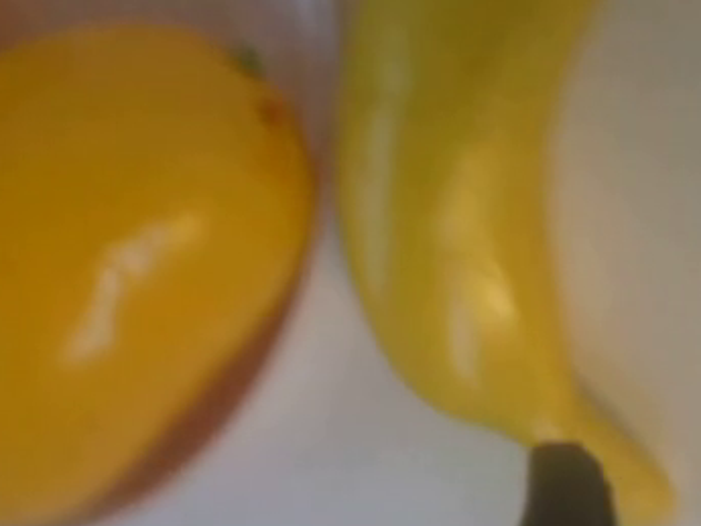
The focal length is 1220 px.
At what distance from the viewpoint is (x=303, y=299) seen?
23.8cm

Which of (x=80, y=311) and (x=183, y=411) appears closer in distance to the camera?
(x=80, y=311)

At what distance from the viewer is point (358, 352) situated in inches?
9.30

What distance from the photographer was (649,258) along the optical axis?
0.214 m

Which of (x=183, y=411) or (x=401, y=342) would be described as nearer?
(x=401, y=342)

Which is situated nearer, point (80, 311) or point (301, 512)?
point (80, 311)

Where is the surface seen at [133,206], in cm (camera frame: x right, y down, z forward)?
(-3.6, -0.9, 20.4)

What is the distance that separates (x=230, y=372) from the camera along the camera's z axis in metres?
0.237

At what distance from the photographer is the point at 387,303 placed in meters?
0.201

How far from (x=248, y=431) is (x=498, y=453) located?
0.053 meters

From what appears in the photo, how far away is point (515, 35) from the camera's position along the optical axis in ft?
0.638

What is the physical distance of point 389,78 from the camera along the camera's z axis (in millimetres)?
191

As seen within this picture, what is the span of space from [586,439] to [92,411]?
8.8cm

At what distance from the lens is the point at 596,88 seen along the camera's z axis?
0.215 m

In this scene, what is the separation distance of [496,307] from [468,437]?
0.130ft

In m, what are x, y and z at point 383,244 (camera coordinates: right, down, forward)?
(0.005, -0.003, 0.197)

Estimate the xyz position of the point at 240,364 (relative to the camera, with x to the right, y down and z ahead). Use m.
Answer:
(-0.021, 0.020, 0.236)

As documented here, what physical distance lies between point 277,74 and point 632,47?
0.216 feet

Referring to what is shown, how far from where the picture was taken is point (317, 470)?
0.794 feet

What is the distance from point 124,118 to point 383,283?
0.168 feet
